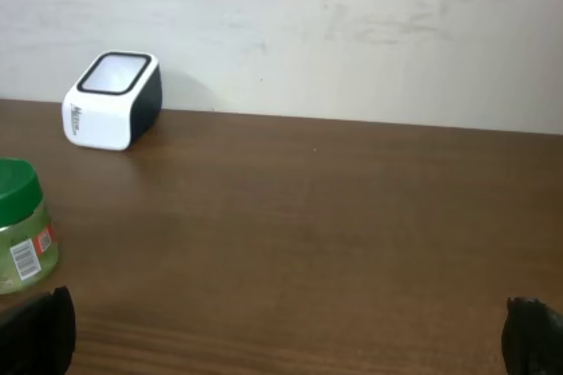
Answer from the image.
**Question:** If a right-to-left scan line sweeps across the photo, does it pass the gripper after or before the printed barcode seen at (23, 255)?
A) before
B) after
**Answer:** A

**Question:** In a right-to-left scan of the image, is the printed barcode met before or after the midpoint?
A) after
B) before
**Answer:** A

